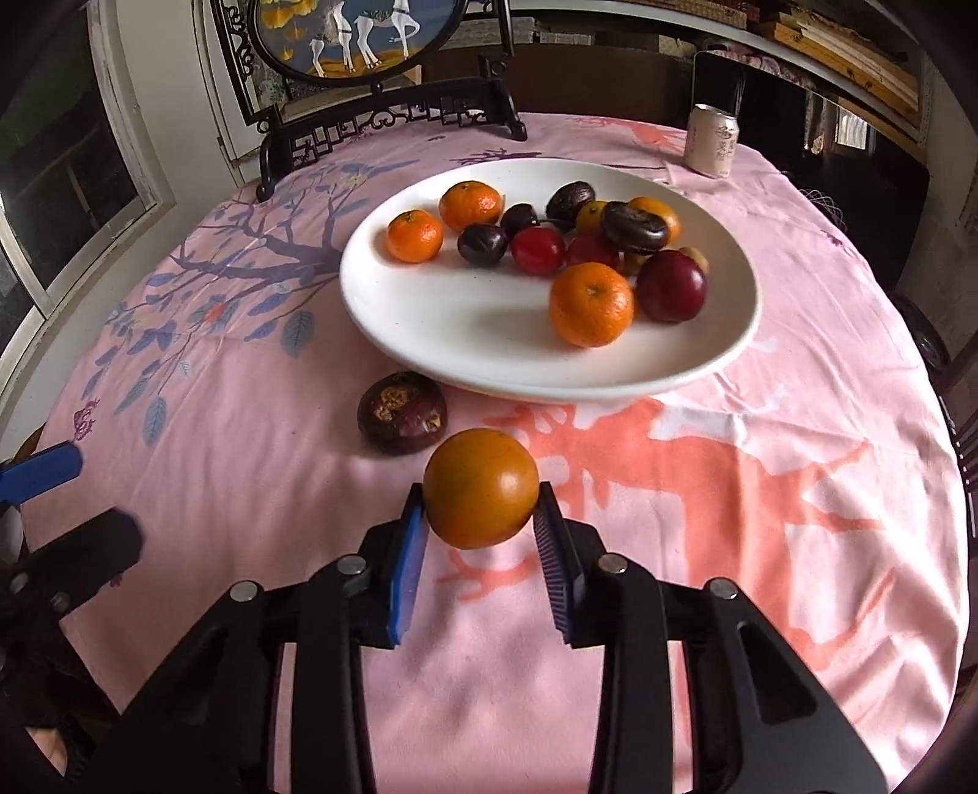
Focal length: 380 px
How far does the camera sit from the drink can? Reply in plain English. The depth is 298 mm.
What's the z-distance of the white plate from the camera? Reply in plain English. It's roughly 200 mm from the lens.
How wide should I open the fingers to get around the small round brown fruit at pixel (402, 415)? Reply in plain English. Looks like 39 mm.
Tell me the distance between the camera and the small round brown fruit at pixel (402, 415). Reply in plain English. Somewhere near 155 mm.
